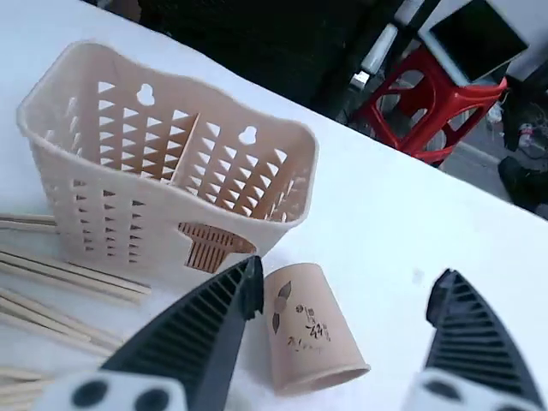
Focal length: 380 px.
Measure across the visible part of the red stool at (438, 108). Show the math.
Real span: about 34.2 cm
Opposite edges: (395, 70), (466, 133)
Apparent span = sqrt((466 - 395)^2 + (133 - 70)^2) = 95 px
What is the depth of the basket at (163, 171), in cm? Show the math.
Real span: about 15.9 cm
Opposite edges: (122, 269), (192, 80)
Apparent span = sqrt((192 - 122)^2 + (269 - 80)^2) = 202 px
Depth = focal length * real span / apparent span = 380 * 15.9 / 202 = 29.9 cm
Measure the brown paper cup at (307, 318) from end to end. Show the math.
Real span: about 10.3 cm
Opposite edges: (294, 264), (324, 387)
Apparent span = sqrt((324 - 294)^2 + (387 - 264)^2) = 127 px
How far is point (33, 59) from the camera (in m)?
0.39
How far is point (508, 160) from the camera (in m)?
1.63
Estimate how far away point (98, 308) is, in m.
0.30
